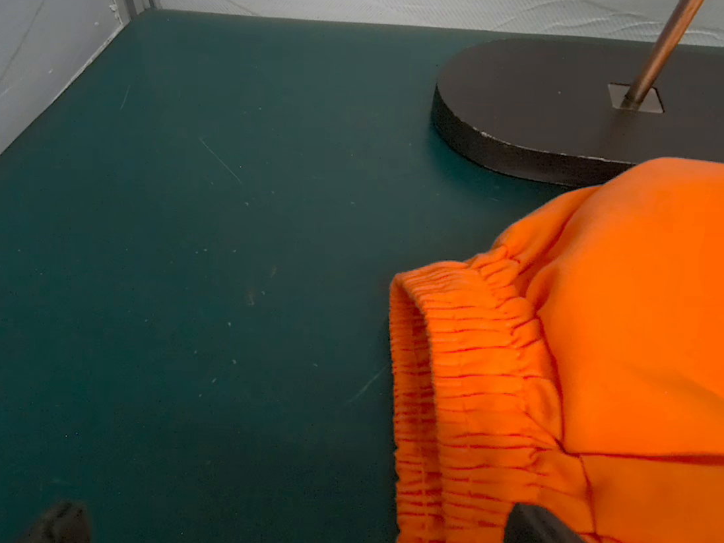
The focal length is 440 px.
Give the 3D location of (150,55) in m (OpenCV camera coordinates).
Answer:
(-0.167, -0.159, 0.331)

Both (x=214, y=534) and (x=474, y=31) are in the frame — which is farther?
(x=474, y=31)

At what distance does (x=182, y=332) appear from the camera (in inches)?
7.27

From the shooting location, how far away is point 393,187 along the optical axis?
0.248 metres

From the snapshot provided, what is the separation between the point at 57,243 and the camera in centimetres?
21.2

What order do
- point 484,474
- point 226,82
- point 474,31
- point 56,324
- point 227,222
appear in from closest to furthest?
point 484,474, point 56,324, point 227,222, point 226,82, point 474,31

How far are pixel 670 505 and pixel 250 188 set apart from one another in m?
0.210

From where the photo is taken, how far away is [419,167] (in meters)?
0.260

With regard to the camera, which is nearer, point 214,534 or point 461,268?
point 214,534

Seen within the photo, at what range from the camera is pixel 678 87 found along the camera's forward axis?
0.922 ft

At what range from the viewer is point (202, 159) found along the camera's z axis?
0.258 meters

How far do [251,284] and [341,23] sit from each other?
25.6 cm

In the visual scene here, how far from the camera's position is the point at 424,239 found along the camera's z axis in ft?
0.741

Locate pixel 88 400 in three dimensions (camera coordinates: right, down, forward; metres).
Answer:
(-0.110, 0.048, 0.163)

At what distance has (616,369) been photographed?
5.68 inches

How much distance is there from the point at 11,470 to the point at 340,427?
12.2 cm

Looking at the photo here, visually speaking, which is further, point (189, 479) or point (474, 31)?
point (474, 31)

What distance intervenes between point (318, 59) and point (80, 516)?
31.4 centimetres

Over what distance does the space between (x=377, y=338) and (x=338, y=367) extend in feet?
0.069

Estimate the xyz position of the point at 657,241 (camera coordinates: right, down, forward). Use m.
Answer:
(0.095, -0.009, 0.161)

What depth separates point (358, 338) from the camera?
18.8 centimetres

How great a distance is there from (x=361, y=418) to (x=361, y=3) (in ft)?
1.099

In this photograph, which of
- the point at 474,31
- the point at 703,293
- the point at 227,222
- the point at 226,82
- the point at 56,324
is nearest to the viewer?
the point at 703,293
